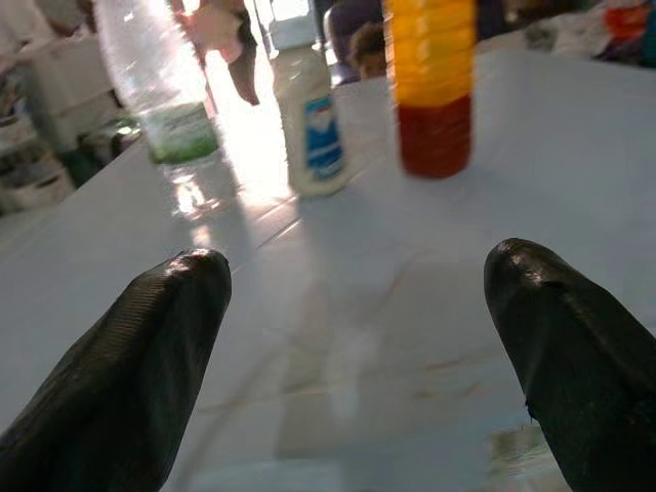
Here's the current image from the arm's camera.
The camera sees pixel (407, 237) at a depth of 11.0 in.
The z-distance from the camera to pixel (391, 156) is 16.4 in.
Pixel (562, 322) lies at roughly 2.8 in from the camera.
In this photo, of pixel (140, 116) and pixel (404, 249), the more distant one is pixel (140, 116).
By my estimate, pixel (342, 312) is 8.8 in from the camera.
The image puts pixel (482, 164) at a depth of 14.2 in.
